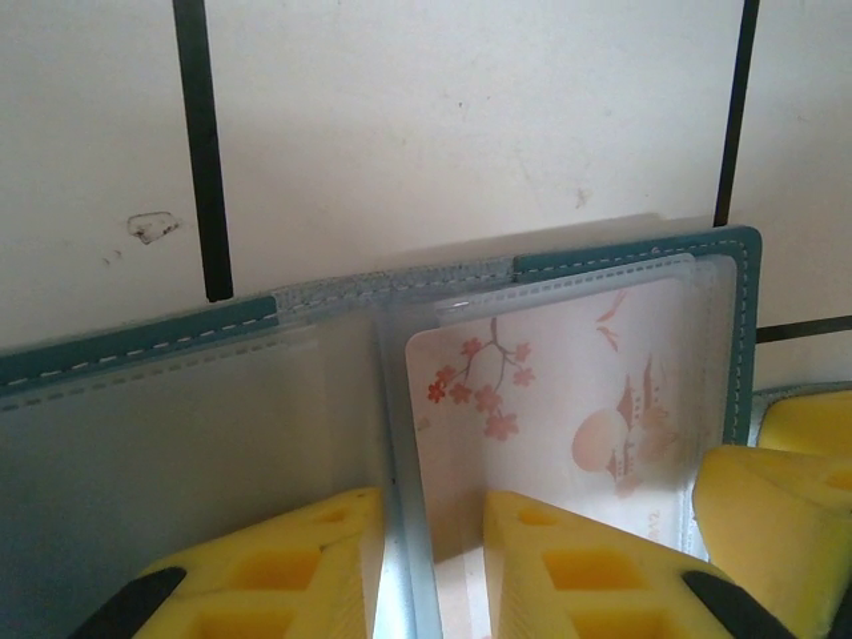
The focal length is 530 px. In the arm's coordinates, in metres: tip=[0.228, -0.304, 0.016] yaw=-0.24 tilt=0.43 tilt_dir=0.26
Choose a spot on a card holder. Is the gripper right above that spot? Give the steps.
Card holder: pixel (161, 435)
Spot straight below the gripper: (423, 503)
Offset right in the image ≈ -0.042 m
Offset up in the image ≈ 0.020 m
Image right, in the arm's axes = (cos(yaw), sin(yaw)) = (cos(-0.24), sin(-0.24)) = (0.971, -0.238)
Image up, in the arm's axes = (-sin(yaw), cos(yaw)) = (0.238, 0.971)
Move = offset right × image right + offset up × image up = -0.042 × (0.971, -0.238) + 0.020 × (0.238, 0.971) = (-0.036, 0.029) m
Target = tip + move = (0.228, -0.304) + (-0.036, 0.029) = (0.192, -0.275) m
Distance to move = √((-0.036)² + 0.029²) = 0.046 m
Lined up (within 0.02 m)? 0.046 ≥ 0.02, so no
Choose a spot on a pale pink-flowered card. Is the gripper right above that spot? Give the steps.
Pale pink-flowered card: pixel (546, 402)
Spot straight below the gripper: (423, 503)
Offset right in the image ≈ 0.025 m
Offset up in the image ≈ 0.015 m
Image right, in the arm's axes = (cos(yaw), sin(yaw)) = (cos(-0.24), sin(-0.24)) = (0.971, -0.238)
Image up, in the arm's axes = (-sin(yaw), cos(yaw)) = (0.238, 0.971)
Move = offset right × image right + offset up × image up = 0.025 × (0.971, -0.238) + 0.015 × (0.238, 0.971) = (0.028, 0.009) m
Target = tip + move = (0.228, -0.304) + (0.028, 0.009) = (0.256, -0.295) m
Distance to move = √(0.028² + 0.009²) = 0.029 m
Lined up (within 0.02 m)? 0.029 ≥ 0.02, so no
